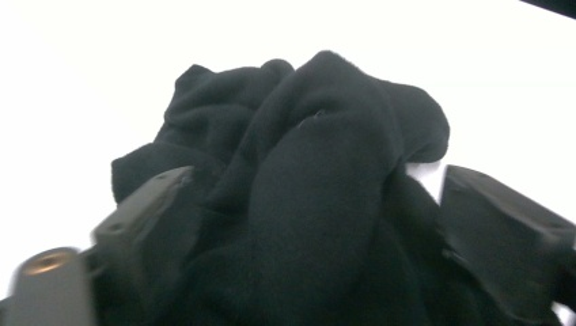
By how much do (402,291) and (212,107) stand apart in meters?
0.110

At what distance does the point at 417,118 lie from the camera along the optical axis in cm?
14.2

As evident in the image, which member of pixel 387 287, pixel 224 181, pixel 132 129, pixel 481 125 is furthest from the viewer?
pixel 481 125

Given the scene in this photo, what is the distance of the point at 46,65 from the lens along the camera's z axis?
202 millimetres

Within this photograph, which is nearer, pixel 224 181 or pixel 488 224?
pixel 488 224

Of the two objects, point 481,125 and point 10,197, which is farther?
point 481,125

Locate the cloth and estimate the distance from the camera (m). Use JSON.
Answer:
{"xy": [319, 169], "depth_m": 0.083}

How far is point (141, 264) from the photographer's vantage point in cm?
6.6

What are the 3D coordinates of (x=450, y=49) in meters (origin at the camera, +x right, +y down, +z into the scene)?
(0.142, -0.100, 0.258)

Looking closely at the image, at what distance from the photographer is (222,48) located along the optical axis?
23.2 centimetres

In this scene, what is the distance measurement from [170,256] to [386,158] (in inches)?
2.66

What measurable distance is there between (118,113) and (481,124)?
0.242m

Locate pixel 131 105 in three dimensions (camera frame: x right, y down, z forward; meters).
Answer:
(-0.101, -0.037, 0.188)

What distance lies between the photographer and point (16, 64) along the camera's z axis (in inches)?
7.89

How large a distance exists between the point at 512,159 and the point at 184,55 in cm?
24.0

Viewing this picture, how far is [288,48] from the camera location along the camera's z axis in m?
0.239

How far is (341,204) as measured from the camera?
7.9 centimetres

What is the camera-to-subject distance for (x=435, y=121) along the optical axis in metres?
0.145
